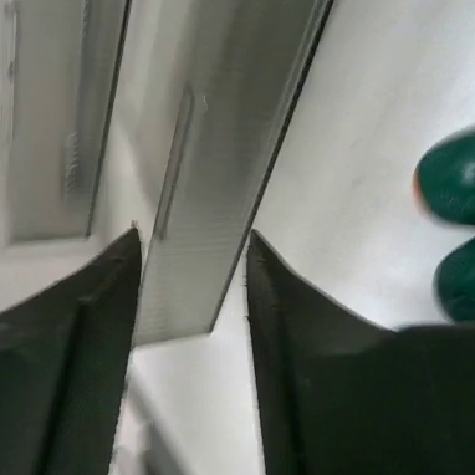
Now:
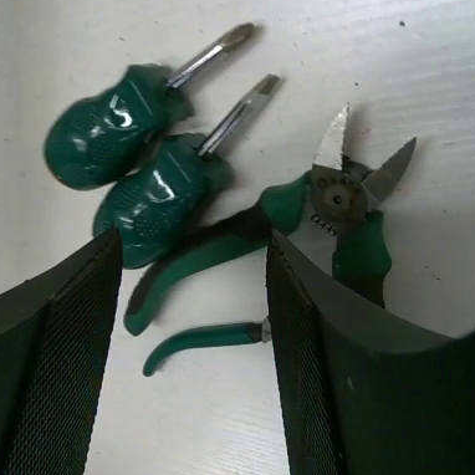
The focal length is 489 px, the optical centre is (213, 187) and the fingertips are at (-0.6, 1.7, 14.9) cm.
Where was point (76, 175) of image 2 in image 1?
[446, 204]
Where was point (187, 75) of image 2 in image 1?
out of view
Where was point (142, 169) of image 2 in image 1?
out of view
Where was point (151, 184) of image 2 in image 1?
out of view
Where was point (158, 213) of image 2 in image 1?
out of view
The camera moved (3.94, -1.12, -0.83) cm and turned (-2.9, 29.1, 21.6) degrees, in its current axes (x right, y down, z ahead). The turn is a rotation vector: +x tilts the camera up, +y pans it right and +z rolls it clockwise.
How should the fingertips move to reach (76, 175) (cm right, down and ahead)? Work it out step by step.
Match in image 1: (446, 204)
Lens distortion: small
Without the rotation = (446, 204) rotated by (2.9, -29.1, -21.6) degrees = (174, 144)
Shift in x = 174 − 76 = 98 px
Pixels from centre = 174 − 213 = -39 px
Depth = (focal length × move right − pixels from centre × move ahead) / shift = (489 × 3.94 − (-39) × (-0.83)) / 98 = (1926.66 − 32.37) / 98 = 1894.29 / 98 = 19.3 cm
Right of the camera = (x − centre x) × depth / focal length = (76 − 213) × 19.3 / 489 = -5.4 cm
Down from the camera = (y − centre y) × depth / focal length = (175 − 187) × 19.3 / 489 = -0.5 cm
From the fingertips = (right, down, depth) − fingertips = (-5.4, -0.5, 19.3) − (-0.6, 1.7, 14.9) = (-4.8, -2.2, 4.4) cm
Between the fingers? no
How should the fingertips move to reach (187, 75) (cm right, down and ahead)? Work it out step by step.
Match in image 1: out of view, so can't triangulate
Depth ≈ 16.9 cm
Right of the camera = (x − centre x) × depth / focal length = (187 − 213) × 16.9 / 489 = -0.9 cm
Down from the camera = (y − centre y) × depth / focal length = (75 − 187) × 16.9 / 489 = -3.9 cm
From the fingertips = (right, down, depth) − fingertips = (-0.9, -3.9, 16.9) − (-0.6, 1.7, 14.9) = (-0.3, -5.6, 2.0) cm
Between the fingers? no
